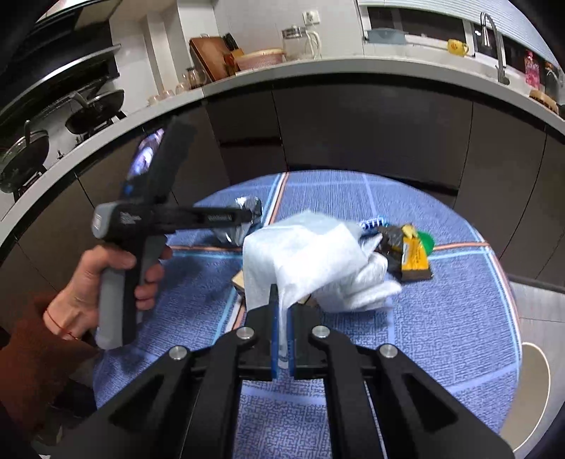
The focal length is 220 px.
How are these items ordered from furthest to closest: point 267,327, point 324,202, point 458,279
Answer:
point 324,202, point 458,279, point 267,327

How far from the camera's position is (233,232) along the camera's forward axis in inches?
10.51

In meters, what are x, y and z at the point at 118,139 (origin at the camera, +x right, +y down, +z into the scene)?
(-0.564, -0.326, 0.529)

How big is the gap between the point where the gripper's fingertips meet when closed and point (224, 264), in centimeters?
15.7

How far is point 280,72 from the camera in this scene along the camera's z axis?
0.583 m

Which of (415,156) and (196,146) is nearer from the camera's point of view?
(415,156)

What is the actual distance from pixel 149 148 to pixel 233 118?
0.800 m

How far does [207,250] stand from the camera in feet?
0.952

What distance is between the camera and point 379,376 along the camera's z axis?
0.061 meters

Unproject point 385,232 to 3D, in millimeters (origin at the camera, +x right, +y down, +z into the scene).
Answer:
(108, -2, 213)

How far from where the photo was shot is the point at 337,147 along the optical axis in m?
0.699

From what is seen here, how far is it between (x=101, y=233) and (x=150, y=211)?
0.134 ft

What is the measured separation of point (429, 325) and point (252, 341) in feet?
0.572

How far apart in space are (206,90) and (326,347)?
1016 millimetres

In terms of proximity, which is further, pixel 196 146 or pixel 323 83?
pixel 196 146

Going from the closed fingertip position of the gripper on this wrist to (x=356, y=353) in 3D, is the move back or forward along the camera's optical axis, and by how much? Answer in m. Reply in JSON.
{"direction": "back", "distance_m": 0.062}

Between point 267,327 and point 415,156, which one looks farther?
point 415,156

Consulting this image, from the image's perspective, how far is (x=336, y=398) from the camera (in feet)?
0.159

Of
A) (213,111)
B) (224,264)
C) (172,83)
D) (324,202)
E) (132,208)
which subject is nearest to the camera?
(132,208)

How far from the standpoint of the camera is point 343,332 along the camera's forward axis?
176 millimetres

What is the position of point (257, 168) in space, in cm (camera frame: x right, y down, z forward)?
(-11.5, -29.5, 94.0)

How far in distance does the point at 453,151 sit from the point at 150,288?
78.9 cm

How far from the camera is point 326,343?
0.245 feet

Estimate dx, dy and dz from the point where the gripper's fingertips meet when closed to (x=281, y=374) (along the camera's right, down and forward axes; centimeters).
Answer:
(-0.3, 8.3, 2.8)

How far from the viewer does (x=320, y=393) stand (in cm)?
13.9

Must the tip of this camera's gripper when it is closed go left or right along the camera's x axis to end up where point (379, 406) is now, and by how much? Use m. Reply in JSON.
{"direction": "right", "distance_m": 0.033}

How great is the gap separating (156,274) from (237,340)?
0.134 m
